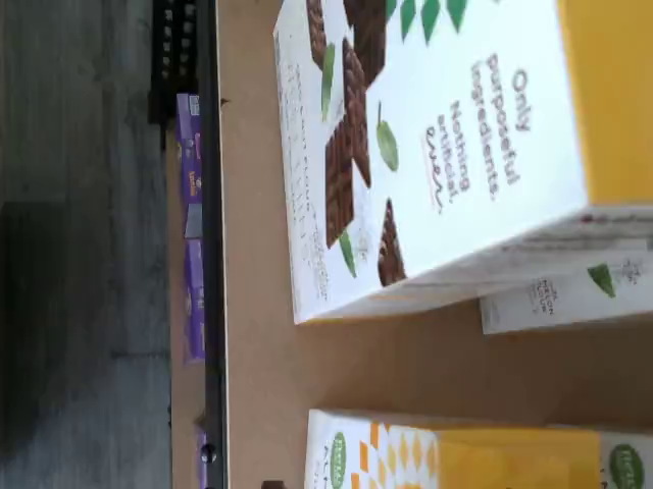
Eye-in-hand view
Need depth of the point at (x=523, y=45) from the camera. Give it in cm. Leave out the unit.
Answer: 10.1
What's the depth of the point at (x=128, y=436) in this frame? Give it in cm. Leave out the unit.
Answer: 91.2
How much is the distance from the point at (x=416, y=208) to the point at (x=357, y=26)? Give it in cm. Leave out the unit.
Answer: 6.5
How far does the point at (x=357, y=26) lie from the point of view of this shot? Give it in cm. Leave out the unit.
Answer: 17.5
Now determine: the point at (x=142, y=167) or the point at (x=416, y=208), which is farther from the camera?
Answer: point at (x=142, y=167)
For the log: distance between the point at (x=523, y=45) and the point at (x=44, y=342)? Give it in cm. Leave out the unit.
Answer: 93.8
